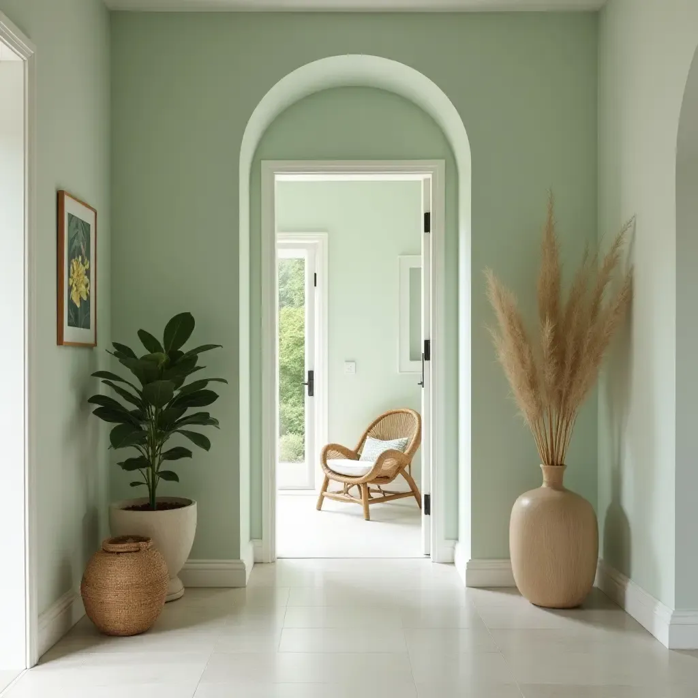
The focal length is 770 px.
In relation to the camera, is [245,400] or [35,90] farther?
[245,400]

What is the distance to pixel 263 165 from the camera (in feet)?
13.3

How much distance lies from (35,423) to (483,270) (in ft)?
6.91

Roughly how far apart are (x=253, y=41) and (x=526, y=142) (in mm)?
1409

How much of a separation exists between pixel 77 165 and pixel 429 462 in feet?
7.61

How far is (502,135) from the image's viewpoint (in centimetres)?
372

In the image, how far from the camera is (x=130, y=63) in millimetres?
3719

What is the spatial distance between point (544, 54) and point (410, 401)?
120 inches

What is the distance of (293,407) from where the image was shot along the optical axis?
6238 mm

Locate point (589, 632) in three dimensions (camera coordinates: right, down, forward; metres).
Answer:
(0.97, 1.14, 3.09)

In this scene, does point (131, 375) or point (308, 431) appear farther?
point (308, 431)

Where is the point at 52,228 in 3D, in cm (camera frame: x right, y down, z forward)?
(-115, -46, 297)

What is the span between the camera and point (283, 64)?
372 centimetres

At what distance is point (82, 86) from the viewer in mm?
3320

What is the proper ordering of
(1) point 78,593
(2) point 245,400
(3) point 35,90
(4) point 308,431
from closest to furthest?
1. (3) point 35,90
2. (1) point 78,593
3. (2) point 245,400
4. (4) point 308,431

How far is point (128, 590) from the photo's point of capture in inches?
117

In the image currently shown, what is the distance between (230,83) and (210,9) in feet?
1.17

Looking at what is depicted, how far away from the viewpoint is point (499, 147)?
12.2 ft

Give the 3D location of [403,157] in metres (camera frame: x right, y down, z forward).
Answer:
(0.29, -1.01, 4.06)

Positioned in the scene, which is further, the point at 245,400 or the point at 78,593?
the point at 245,400

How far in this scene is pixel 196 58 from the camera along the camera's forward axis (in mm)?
3729

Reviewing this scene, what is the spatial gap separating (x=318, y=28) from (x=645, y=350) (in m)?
2.15

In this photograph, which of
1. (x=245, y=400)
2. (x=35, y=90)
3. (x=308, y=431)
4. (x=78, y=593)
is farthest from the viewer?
(x=308, y=431)
